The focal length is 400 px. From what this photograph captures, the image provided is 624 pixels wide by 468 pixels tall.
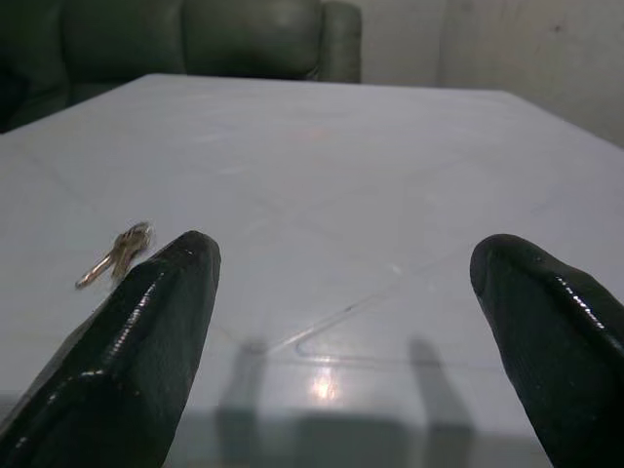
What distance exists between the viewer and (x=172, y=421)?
72 mm

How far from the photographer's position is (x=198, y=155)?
1.452 ft

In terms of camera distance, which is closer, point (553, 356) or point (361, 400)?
point (553, 356)

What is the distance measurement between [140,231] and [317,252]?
4.83 inches

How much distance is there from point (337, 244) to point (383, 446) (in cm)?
14.4

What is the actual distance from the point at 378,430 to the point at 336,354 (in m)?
0.040

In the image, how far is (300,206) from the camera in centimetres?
33.2

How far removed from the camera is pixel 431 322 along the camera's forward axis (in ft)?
0.691

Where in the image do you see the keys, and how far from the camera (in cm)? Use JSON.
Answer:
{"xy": [117, 253], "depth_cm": 25.9}

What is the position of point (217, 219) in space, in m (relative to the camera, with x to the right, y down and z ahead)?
(-0.070, -0.008, 0.310)

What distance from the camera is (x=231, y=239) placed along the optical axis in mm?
284

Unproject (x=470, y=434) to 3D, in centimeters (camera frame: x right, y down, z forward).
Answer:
(6.5, 8.2, 15.9)

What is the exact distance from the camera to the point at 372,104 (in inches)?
32.69

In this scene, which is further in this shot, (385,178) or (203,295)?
(385,178)

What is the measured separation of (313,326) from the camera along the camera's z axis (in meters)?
0.208

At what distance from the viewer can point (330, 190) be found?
36.2cm

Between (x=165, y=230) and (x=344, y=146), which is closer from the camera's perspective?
(x=165, y=230)

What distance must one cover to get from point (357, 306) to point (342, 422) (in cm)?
7.0
